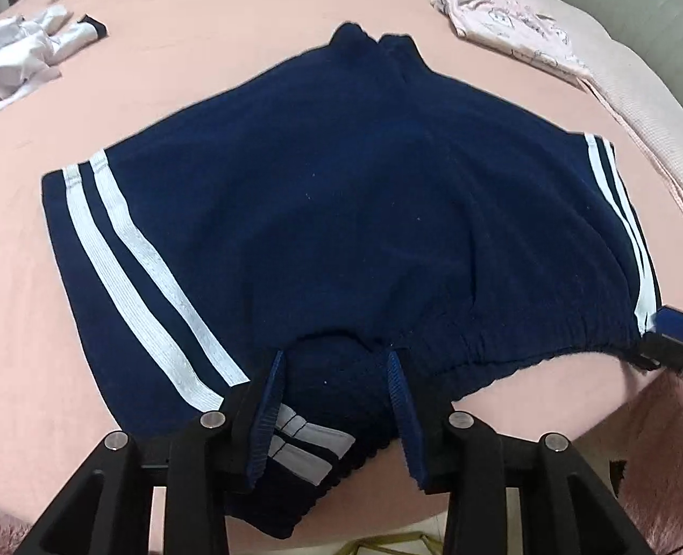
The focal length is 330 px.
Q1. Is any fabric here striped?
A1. Yes, it is.

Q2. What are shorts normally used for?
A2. They are worn to cover the hips and upper legs.

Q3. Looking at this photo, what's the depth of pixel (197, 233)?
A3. 5.5 inches

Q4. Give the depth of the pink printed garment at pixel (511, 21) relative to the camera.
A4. 12.7 inches

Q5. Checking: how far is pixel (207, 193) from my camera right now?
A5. 5.8 inches

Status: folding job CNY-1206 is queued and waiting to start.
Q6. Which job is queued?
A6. The queued folding job is CNY-1206.

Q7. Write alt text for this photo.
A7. A black gripper reaches toward navy shorts with white side stripes, laid on a peach-coloured surface.

